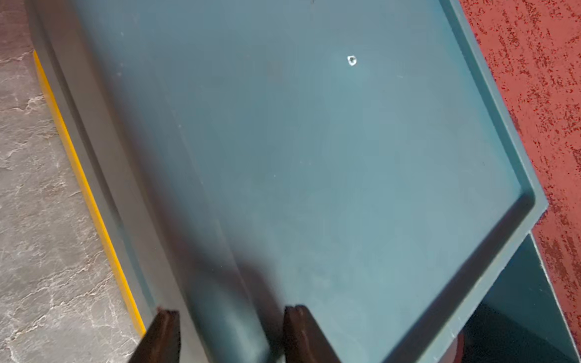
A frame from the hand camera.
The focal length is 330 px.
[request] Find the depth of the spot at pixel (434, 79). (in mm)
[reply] About 169 mm from the camera.
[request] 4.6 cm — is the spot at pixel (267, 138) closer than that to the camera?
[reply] no
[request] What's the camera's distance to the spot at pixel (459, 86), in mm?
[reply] It's roughly 181 mm from the lens.
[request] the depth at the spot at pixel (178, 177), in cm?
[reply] The camera is 9 cm from the spot at pixel (178, 177).
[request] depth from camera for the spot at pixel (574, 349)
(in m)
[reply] Approximately 0.23 m.
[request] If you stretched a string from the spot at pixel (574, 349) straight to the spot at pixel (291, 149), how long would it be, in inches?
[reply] It comes to 8 in.
